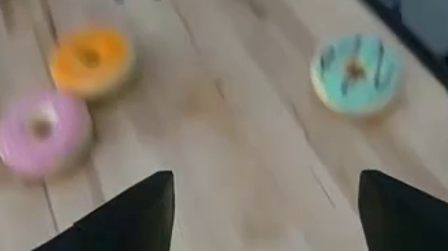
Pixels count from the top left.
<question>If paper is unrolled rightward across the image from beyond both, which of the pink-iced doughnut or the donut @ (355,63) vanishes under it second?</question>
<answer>the donut</answer>
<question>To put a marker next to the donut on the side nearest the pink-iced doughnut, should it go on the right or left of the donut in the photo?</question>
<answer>left</answer>
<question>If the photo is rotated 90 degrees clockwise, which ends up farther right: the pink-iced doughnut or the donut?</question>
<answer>the donut</answer>
